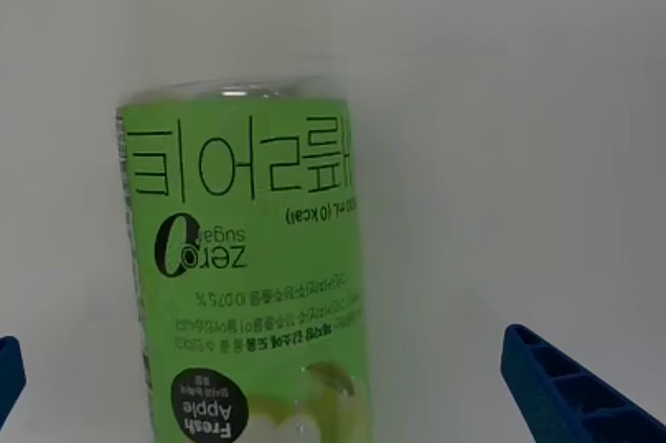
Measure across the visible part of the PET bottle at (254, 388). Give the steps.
Real size ≈ 5.9 cm
Opposite edges: (149, 399), (367, 378)
Size in pixels = √((367 − 149)² + (399 − 378)²) = 219 px
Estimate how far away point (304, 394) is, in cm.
16.0
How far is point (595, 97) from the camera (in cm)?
17.2
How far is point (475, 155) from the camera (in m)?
0.187
